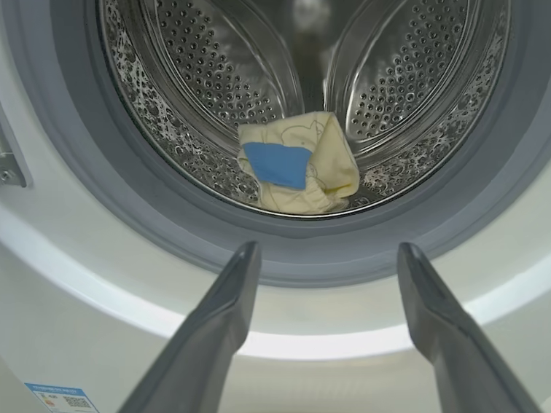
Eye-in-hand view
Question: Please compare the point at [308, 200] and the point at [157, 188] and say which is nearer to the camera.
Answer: the point at [157, 188]

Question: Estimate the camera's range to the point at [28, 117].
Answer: about 0.241 meters

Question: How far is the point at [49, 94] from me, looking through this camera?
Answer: about 0.230 meters

